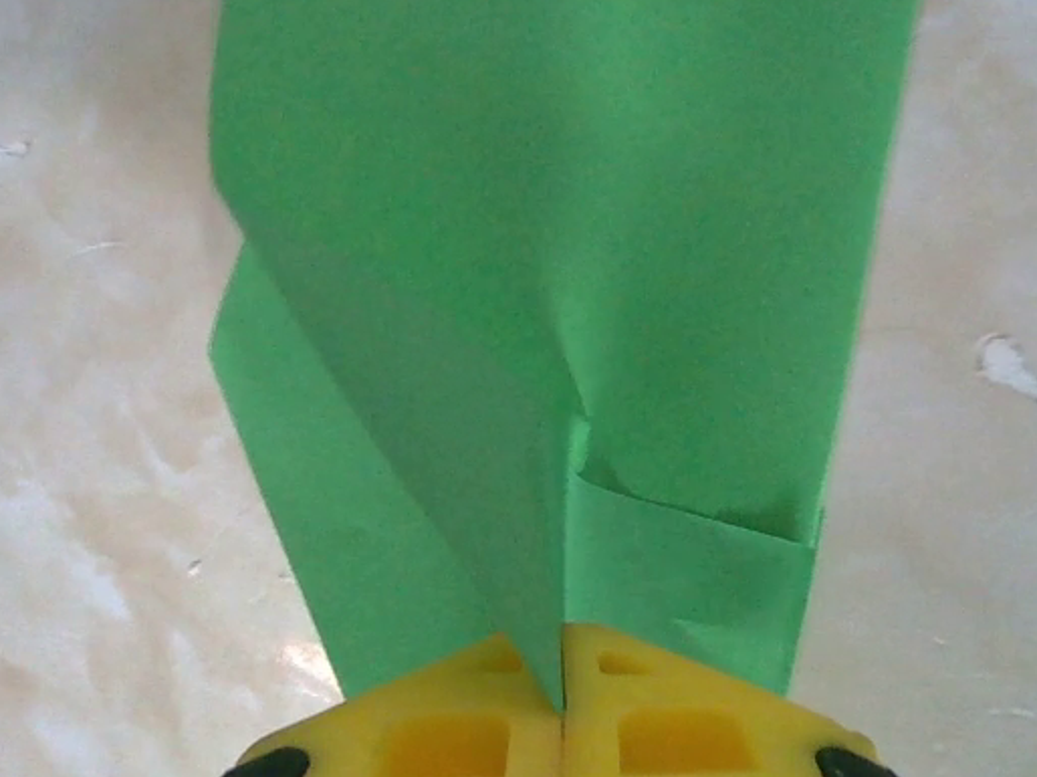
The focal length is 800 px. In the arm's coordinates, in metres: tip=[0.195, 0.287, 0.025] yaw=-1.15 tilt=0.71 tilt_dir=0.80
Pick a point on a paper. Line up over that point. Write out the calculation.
Paper: pixel (573, 176)
Spot straight below the gripper: (594, 646)
Gap right in the image ≈ -0.002 m
Gap up in the image ≈ 0.068 m
Image right, in the arm's axes = (cos(yaw), sin(yaw)) = (cos(-1.15), sin(-1.15)) = (0.408, -0.913)
Image up, in the arm's axes = (-sin(yaw), cos(yaw)) = (0.913, 0.408)
Move = gap right * image right + gap up * image up = -0.002 * (0.408, -0.913) + 0.068 * (0.913, 0.408) = (0.061, 0.030) m
Target = tip + move = (0.195, 0.287) + (0.061, 0.030) = (0.256, 0.317) m
Length of the move = sqrt(0.061^2 + 0.030^2) = 0.068 m
Lined up already (within 0.02 m)? 0.068 >= 0.02, so no
